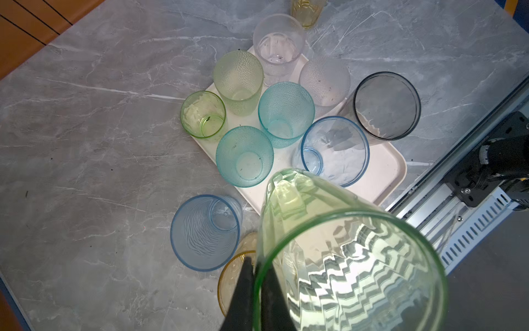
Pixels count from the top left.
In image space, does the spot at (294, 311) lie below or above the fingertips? Below
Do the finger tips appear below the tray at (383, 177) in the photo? Yes
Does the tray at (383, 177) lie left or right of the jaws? Right
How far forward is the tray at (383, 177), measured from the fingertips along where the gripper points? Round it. Approx. 24 cm
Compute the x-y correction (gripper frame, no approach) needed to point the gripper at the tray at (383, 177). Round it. Right 25 cm, down 10 cm
